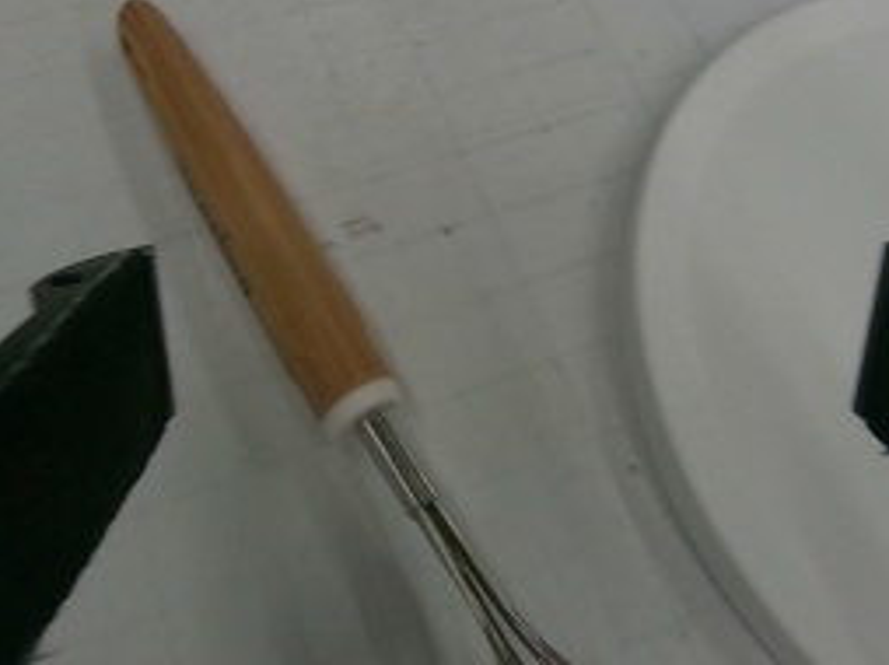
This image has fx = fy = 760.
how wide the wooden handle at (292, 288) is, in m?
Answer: 0.018 metres
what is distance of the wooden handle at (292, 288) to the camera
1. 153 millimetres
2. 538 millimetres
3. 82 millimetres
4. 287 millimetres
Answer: 1
